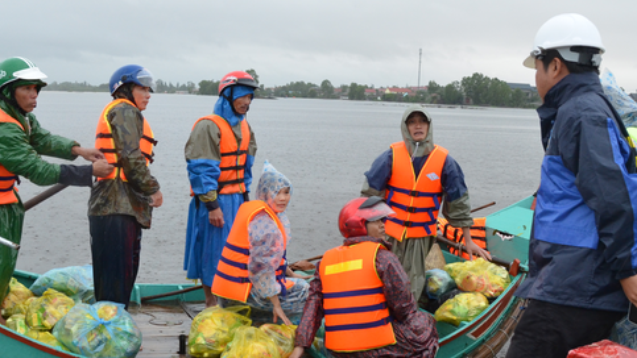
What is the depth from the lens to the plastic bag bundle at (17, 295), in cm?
580.5
